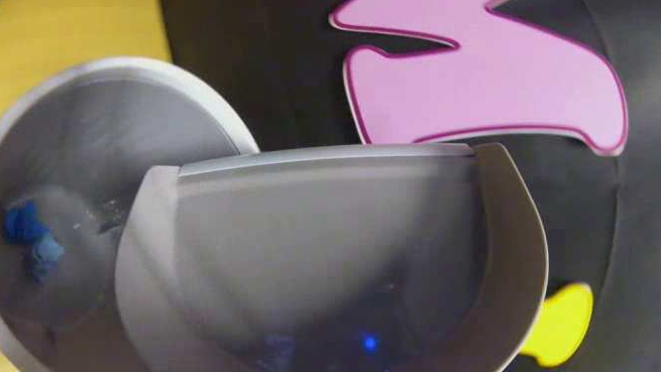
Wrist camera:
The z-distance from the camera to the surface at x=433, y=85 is 30.0 centimetres.
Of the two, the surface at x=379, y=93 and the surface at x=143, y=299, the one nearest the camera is the surface at x=143, y=299.
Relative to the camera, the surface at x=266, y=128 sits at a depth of 39.9 centimetres.
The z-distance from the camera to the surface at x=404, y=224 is 16.3 centimetres.
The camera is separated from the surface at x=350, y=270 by 15.6 centimetres.
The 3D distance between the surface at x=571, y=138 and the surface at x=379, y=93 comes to 20.6 centimetres.
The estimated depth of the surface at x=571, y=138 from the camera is 25.1 centimetres.
